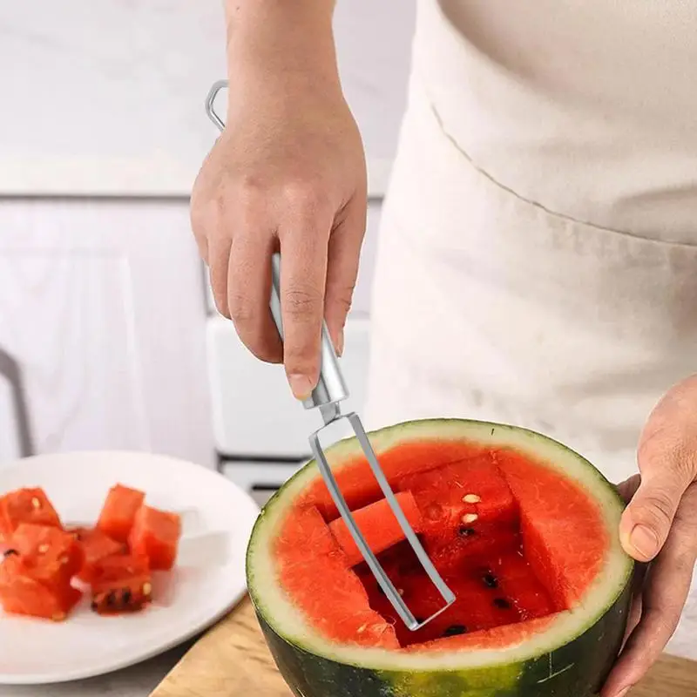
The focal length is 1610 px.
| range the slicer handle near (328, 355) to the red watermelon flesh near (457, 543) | 12.1 centimeters |
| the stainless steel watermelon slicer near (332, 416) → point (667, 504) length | 15.9 centimeters |
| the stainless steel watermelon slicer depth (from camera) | 73.5 centimeters |
